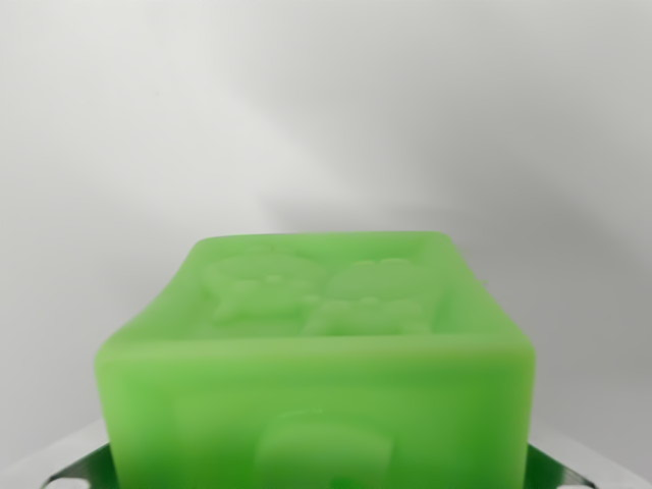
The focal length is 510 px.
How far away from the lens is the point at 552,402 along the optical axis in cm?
17.3

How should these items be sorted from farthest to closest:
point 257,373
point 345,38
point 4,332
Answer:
point 4,332 > point 345,38 > point 257,373

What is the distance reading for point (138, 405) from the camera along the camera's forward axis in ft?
0.241

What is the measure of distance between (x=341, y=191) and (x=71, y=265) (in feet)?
0.283

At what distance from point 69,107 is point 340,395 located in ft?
0.400

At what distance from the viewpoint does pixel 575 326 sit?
6.52 inches

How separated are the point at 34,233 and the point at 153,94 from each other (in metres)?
0.057

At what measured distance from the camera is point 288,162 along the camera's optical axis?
0.496 feet

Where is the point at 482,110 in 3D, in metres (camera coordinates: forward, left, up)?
(0.147, -0.042, 0.039)

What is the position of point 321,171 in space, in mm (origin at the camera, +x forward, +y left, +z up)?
(152, 4, 22)

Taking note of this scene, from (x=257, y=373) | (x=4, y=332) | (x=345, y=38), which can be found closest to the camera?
(x=257, y=373)

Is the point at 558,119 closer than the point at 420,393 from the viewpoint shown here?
No

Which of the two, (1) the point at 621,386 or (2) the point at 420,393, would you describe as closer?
(2) the point at 420,393

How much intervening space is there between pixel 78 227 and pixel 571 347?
0.158 m

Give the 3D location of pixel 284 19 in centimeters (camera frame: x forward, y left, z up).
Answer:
(14.0, 1.3, 6.1)

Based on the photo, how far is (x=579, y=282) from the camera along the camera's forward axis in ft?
0.530

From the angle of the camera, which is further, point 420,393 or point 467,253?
point 467,253

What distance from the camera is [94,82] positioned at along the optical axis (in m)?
0.145

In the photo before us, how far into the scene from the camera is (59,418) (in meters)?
0.174

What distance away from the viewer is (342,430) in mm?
74

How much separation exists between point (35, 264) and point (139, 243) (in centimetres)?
3.3

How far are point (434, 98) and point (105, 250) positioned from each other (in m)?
0.108

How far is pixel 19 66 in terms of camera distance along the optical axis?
0.470 ft
